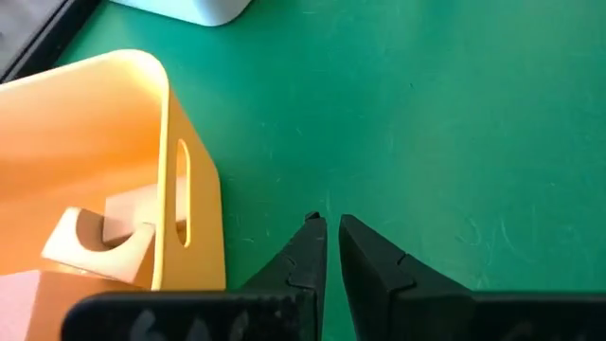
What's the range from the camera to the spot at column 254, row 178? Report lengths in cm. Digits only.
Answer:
19.4
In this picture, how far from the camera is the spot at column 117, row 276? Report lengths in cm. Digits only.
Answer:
14.9
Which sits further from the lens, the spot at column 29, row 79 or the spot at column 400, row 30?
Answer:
spot at column 400, row 30
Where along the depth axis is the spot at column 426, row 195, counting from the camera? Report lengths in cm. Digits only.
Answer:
17.0
